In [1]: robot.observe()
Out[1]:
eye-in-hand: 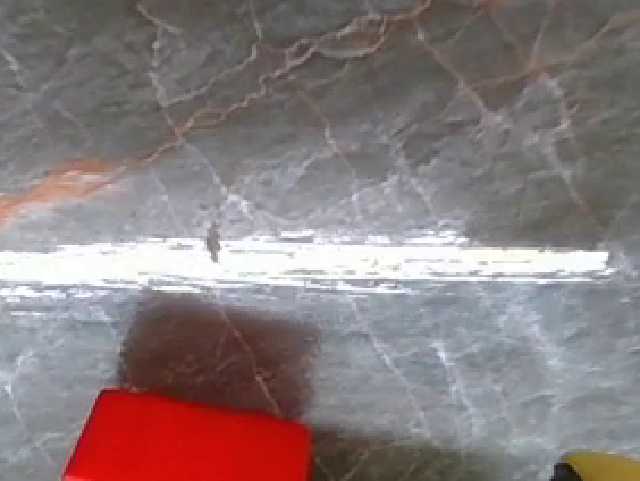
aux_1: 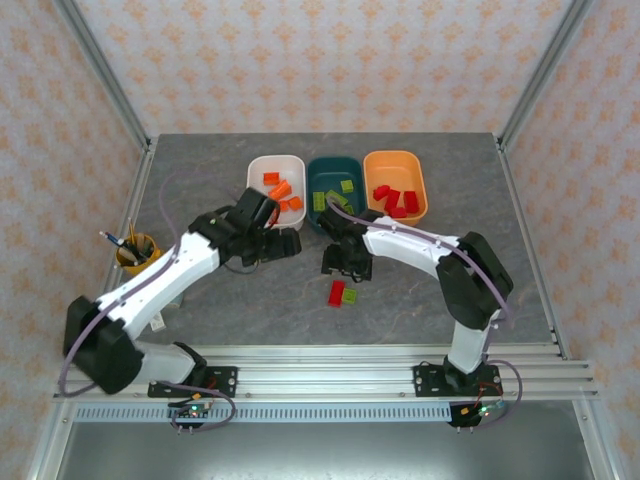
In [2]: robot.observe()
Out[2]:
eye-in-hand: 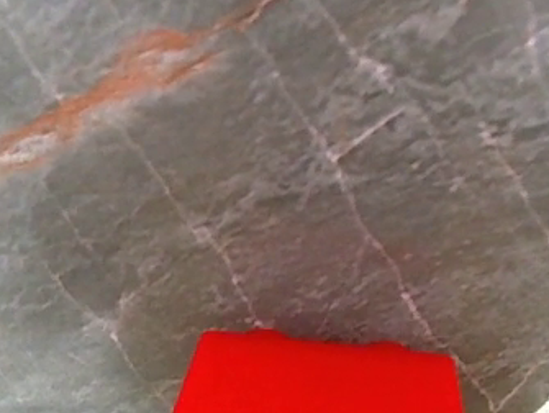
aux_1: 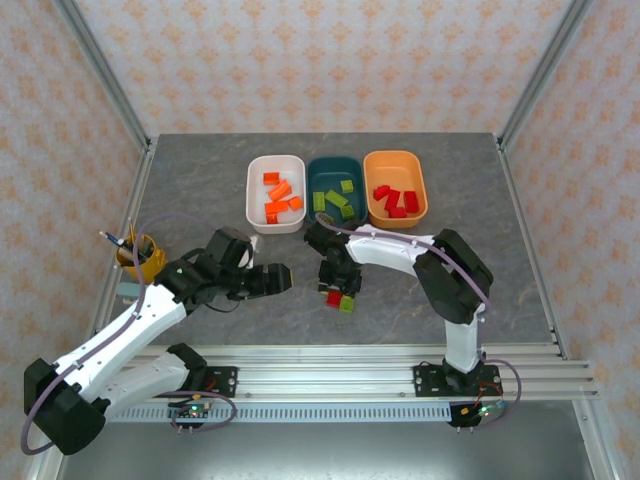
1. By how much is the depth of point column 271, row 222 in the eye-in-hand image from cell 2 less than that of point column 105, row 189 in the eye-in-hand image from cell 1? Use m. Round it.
0.05m
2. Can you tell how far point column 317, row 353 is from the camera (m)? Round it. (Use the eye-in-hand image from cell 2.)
approx. 0.08m
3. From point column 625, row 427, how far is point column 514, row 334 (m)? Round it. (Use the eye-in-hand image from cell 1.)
approx. 0.02m
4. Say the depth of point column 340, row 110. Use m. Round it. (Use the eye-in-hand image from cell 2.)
approx. 0.07m
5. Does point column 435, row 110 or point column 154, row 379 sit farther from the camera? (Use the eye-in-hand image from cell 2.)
point column 154, row 379
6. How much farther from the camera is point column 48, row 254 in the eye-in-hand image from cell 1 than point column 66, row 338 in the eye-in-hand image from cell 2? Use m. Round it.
0.04m
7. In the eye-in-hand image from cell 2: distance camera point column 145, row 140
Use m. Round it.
approx. 0.07m
